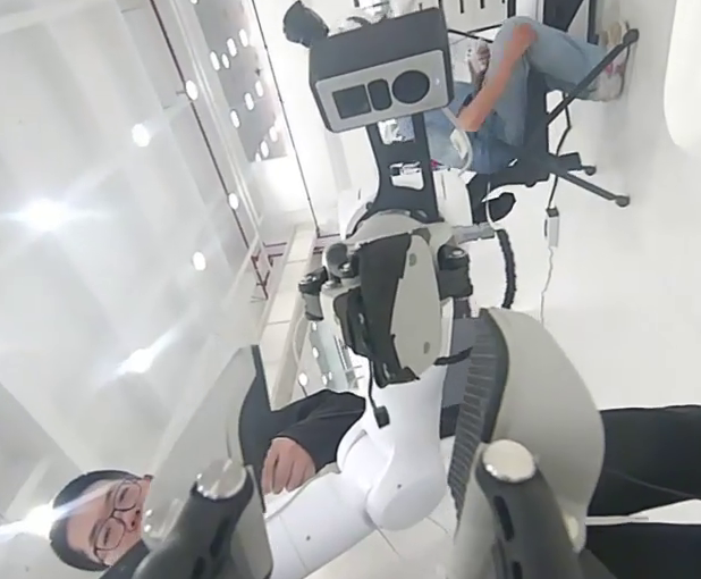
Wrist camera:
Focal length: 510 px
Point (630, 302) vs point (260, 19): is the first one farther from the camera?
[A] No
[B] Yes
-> A
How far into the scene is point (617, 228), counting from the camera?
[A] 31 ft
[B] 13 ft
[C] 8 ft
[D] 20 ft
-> C
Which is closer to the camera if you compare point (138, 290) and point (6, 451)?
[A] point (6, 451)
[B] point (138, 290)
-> A
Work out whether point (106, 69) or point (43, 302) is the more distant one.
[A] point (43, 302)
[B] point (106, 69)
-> B
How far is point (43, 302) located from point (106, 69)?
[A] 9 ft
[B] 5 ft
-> A
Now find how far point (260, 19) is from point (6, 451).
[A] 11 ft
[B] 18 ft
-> B
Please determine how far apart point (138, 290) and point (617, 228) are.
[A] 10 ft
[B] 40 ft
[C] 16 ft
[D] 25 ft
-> C
